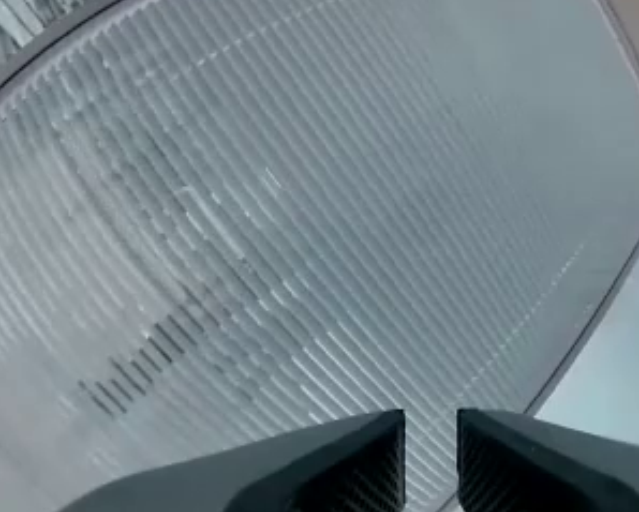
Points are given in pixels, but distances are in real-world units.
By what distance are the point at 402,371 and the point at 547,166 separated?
49.6 centimetres

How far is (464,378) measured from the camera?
0.51 m

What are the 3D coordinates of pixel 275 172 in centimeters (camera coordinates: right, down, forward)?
(-6.2, -11.3, 45.0)

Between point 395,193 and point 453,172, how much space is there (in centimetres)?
11.4

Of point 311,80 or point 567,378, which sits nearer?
point 311,80

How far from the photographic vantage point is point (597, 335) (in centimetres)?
55.4

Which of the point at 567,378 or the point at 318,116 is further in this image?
the point at 567,378

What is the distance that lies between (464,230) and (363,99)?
26.7 centimetres

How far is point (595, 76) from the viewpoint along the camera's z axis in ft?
1.80

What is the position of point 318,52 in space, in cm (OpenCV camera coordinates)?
(-1.7, -30.3, 45.1)

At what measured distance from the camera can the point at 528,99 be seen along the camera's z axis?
514 millimetres

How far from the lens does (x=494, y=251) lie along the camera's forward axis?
0.51 metres

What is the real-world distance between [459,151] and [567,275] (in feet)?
1.19

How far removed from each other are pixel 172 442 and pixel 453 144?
0.63 m

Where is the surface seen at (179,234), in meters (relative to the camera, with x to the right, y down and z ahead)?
(-0.184, -0.027, 0.434)

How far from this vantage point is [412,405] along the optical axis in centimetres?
49.2

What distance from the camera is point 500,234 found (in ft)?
1.67

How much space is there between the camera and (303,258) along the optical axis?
0.46m

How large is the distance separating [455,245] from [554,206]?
0.854ft

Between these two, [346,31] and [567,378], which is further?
[567,378]

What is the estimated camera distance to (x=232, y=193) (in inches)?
17.45
